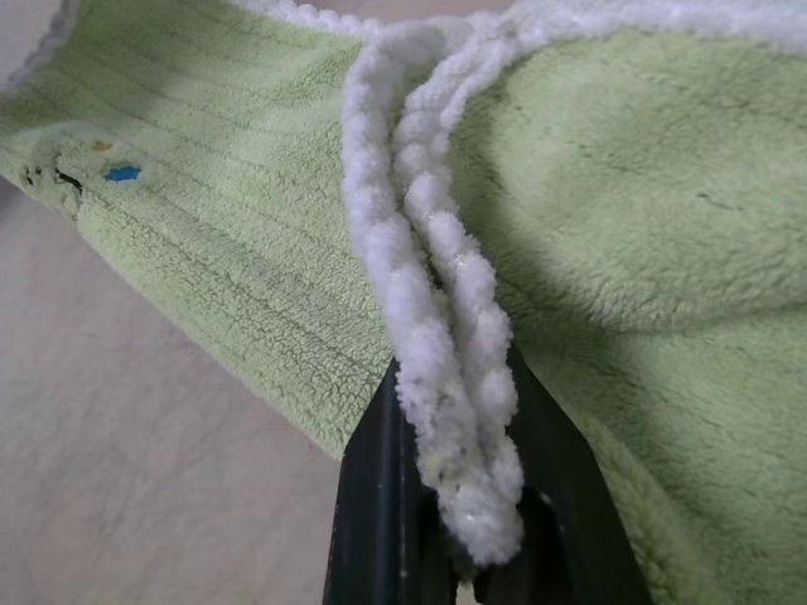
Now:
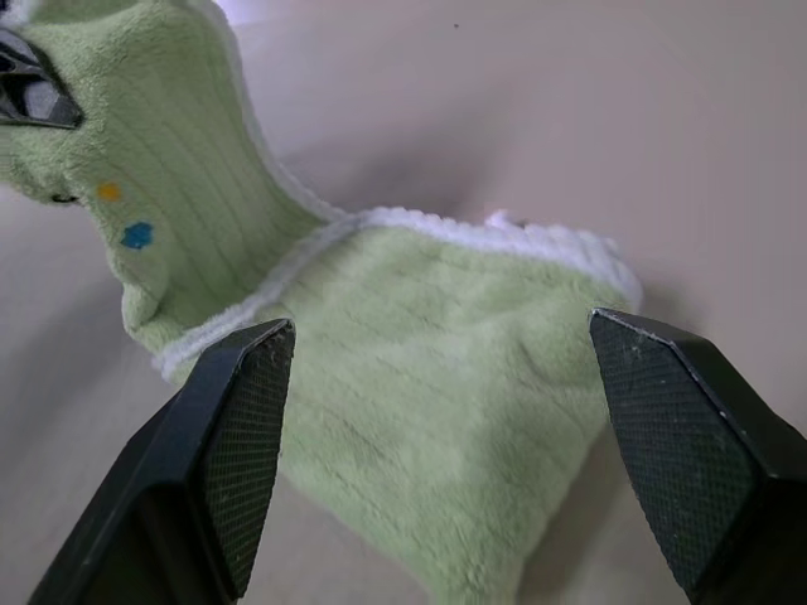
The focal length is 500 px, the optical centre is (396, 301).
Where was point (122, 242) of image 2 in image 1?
moved
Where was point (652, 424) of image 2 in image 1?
on the gripper
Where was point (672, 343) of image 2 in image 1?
on the gripper
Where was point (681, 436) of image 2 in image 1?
on the gripper
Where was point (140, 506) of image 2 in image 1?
on the gripper
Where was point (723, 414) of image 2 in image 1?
on the gripper
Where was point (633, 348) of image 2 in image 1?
on the gripper
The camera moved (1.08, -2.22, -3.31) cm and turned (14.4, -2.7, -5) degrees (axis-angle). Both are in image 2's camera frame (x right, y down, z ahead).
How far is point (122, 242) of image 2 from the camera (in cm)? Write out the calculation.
Match in image 1: it moved, so can't triangulate
Estimated depth ≈ 19.9 cm
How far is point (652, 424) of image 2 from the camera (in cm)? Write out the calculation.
Match in image 1: it moves with the camera, so can't triangulate
Estimated depth ≈ 7.9 cm
